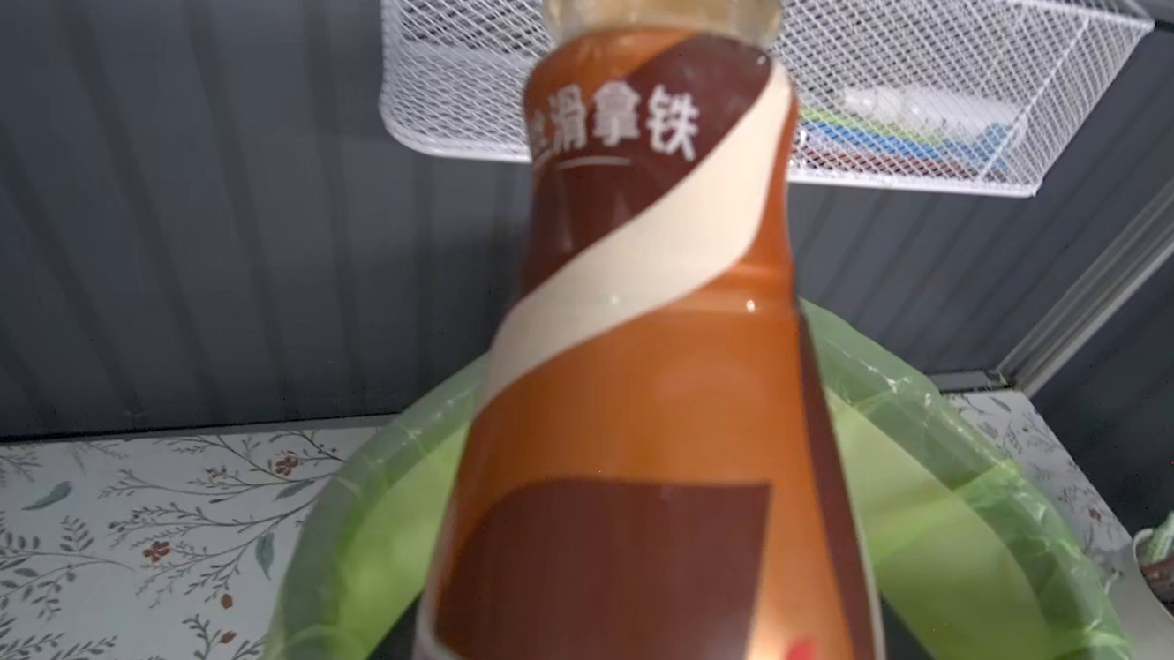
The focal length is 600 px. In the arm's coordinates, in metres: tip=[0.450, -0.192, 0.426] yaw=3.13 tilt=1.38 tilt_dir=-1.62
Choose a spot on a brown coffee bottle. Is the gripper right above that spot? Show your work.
Brown coffee bottle: at (647, 371)
Going straight down, the gripper lands at: (637, 602)
Gap right in the image: about -0.010 m
Gap up in the image: about 0.001 m
Image right, in the arm's axes = (cos(yaw), sin(yaw)) = (cos(3.13), sin(3.13)) = (-1.000, 0.012)
Image up, in the arm's axes = (-sin(yaw), cos(yaw)) = (-0.012, -1.000)
Move = gap right * image right + gap up * image up = -0.010 * (-1.000, 0.012) + 0.001 * (-0.012, -1.000) = (0.010, -0.001) m
Target = tip + move = (0.450, -0.192) + (0.010, -0.001) = (0.460, -0.193) m
Length of the move = sqrt(0.010^2 + (-0.001)^2) = 0.010 m
Lined up (within 0.02 m)? 0.010 < 0.02, so yes
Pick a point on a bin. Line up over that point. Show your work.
Bin: at (987, 461)
Going straight down, the gripper lands at: (637, 602)
Gap right in the image: about 0.181 m
Gap up in the image: about 0.113 m
Image right, in the arm's axes = (cos(yaw), sin(yaw)) = (cos(3.13), sin(3.13)) = (-1.000, 0.012)
Image up, in the arm's axes = (-sin(yaw), cos(yaw)) = (-0.012, -1.000)
Move = gap right * image right + gap up * image up = 0.181 * (-1.000, 0.012) + 0.113 * (-0.012, -1.000) = (-0.182, -0.111) m
Target = tip + move = (0.450, -0.192) + (-0.182, -0.111) = (0.268, -0.303) m
Length of the move = sqrt((-0.182)^2 + (-0.111)^2) = 0.213 m
Lined up to begin with (within 0.02 m)? 0.213 >= 0.02, so no
